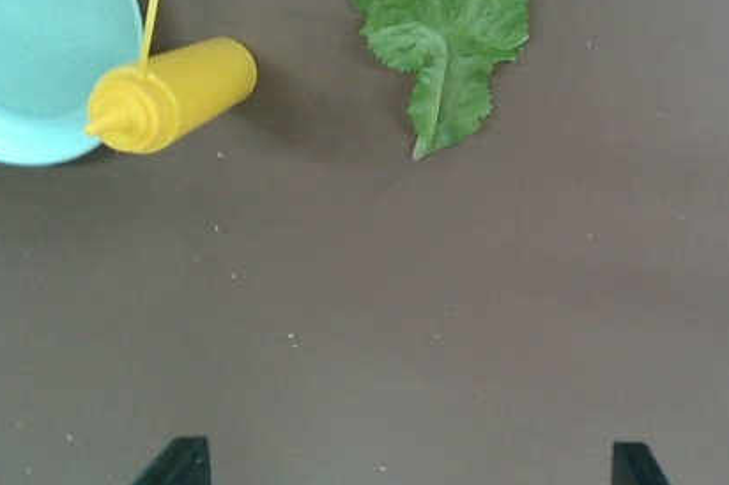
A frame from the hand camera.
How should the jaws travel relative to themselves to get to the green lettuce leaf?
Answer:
Right 0.002 metres; up 0.152 metres; forward 0.325 metres
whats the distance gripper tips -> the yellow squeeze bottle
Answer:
0.272 metres
